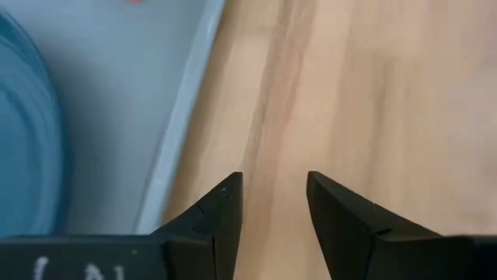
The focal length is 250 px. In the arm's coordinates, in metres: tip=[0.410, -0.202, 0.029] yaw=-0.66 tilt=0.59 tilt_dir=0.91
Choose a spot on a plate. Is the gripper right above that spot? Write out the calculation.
Plate: pixel (27, 140)
Where the gripper would land: (268, 190)
Error right in the image ≈ -0.147 m
Error up in the image ≈ 0.030 m
Image right, in the arm's axes = (cos(yaw), sin(yaw)) = (cos(-0.66), sin(-0.66)) = (0.790, -0.613)
Image up, in the arm's axes = (-sin(yaw), cos(yaw)) = (0.613, 0.790)
Move = error right × image right + error up × image up = -0.147 × (0.790, -0.613) + 0.030 × (0.613, 0.790) = (-0.098, 0.114) m
New position = tip + move = (0.410, -0.202) + (-0.098, 0.114) = (0.312, -0.088) m
Length of the move = √((-0.098)² + 0.114²) = 0.150 m
Lined up (within 0.02 m)? 0.150 ≥ 0.02, so no
